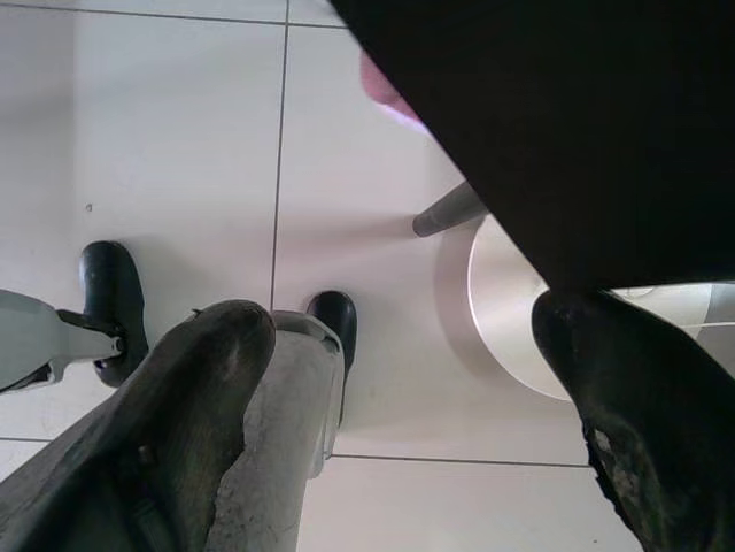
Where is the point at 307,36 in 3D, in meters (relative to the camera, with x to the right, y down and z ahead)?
(-0.083, -0.320, 0.639)

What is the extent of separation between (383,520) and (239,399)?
0.65 meters

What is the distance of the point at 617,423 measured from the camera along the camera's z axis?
7.2 cm

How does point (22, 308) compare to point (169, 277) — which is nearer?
point (22, 308)

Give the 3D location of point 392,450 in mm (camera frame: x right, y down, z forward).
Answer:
(34, 251, 650)

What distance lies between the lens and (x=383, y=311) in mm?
645

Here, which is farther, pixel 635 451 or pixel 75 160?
pixel 75 160

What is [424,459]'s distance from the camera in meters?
0.65

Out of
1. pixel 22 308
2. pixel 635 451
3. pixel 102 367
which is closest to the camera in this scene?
pixel 635 451

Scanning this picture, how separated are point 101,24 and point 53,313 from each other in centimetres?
41.5

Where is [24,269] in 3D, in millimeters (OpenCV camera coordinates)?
(-469, 0, 637)

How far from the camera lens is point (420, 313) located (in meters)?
0.65

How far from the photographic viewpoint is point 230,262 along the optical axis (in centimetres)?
63.9

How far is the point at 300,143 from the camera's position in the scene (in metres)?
0.65

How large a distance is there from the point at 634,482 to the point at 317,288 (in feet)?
1.92

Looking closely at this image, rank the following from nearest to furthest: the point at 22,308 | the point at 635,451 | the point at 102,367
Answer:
the point at 635,451
the point at 22,308
the point at 102,367

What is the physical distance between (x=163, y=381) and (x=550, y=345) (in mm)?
71

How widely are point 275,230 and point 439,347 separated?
0.915 feet

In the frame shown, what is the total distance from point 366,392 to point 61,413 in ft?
1.39

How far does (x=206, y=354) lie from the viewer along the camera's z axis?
0.07 metres

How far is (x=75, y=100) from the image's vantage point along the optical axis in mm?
642

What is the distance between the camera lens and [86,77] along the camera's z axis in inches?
25.25

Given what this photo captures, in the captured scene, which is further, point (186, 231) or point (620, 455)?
point (186, 231)
